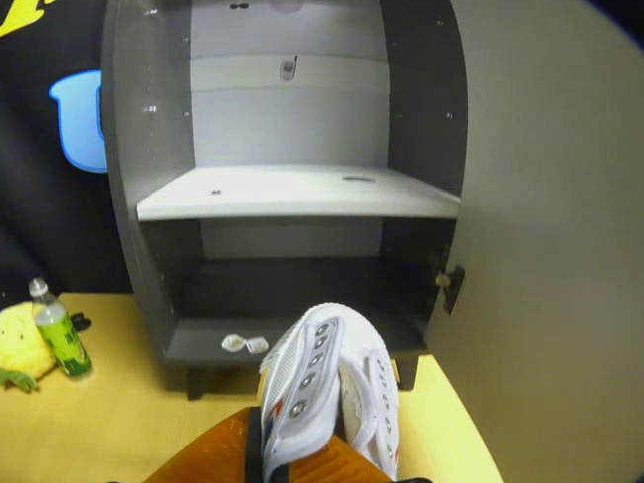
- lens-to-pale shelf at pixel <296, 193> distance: 317 mm
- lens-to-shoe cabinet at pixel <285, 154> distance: 544 mm
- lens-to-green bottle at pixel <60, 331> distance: 341 mm
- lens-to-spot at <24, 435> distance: 228 mm
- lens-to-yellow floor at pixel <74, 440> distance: 263 mm
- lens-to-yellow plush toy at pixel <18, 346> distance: 321 mm
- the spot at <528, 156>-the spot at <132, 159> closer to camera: the spot at <528, 156>
